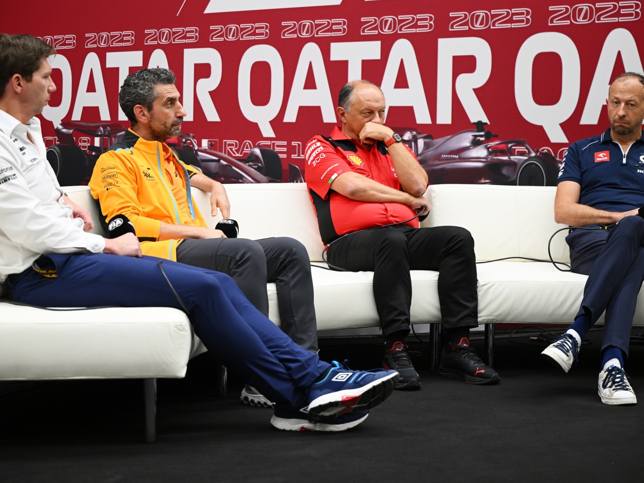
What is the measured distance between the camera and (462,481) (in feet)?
5.68

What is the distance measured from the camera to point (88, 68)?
440cm

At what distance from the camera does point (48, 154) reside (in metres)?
4.45

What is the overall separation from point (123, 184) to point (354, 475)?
1335mm

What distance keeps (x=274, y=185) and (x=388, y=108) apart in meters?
1.01

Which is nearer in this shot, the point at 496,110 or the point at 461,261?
the point at 461,261

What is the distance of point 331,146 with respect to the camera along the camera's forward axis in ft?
10.5

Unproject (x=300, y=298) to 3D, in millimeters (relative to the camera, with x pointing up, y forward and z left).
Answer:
(-199, 2518, 76)

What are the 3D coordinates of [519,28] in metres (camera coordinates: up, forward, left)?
(1.12, 3.77, -1.03)

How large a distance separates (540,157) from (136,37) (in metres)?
2.43

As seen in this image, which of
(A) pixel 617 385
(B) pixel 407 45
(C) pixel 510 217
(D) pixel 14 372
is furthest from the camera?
(B) pixel 407 45

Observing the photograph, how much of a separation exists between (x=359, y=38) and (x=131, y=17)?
1.40 meters

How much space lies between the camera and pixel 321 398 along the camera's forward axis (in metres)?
2.01

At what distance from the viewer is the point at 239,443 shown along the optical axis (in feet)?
6.59

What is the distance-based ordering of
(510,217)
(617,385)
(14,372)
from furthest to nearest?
(510,217)
(617,385)
(14,372)

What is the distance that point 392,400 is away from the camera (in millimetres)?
2491

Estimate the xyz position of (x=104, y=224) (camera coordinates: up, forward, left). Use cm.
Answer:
(6, 259, 78)

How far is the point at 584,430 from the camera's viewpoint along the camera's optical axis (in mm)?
2138

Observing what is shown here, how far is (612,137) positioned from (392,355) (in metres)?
1.48

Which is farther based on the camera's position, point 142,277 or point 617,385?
point 617,385

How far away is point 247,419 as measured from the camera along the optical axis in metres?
2.27

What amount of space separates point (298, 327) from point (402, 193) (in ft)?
3.01
